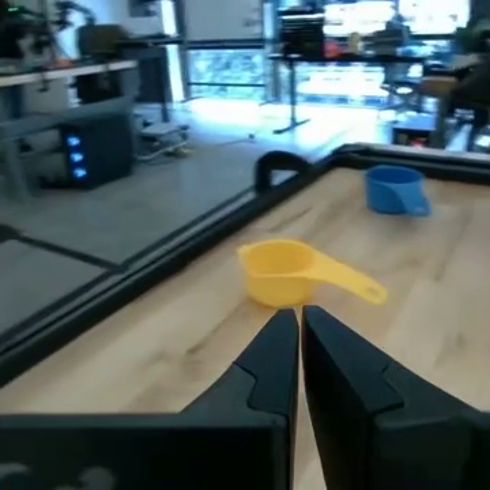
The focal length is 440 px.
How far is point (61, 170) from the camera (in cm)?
376.2
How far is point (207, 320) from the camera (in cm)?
41.7
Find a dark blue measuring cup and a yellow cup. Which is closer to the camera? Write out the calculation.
Dark blue measuring cup: pixel (395, 183), depth ≈ 57.1 cm
Yellow cup: pixel (276, 260), depth ≈ 45.5 cm
Comparison: 45.5 < 57.1
Closer to the camera: yellow cup
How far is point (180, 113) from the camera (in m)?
4.865
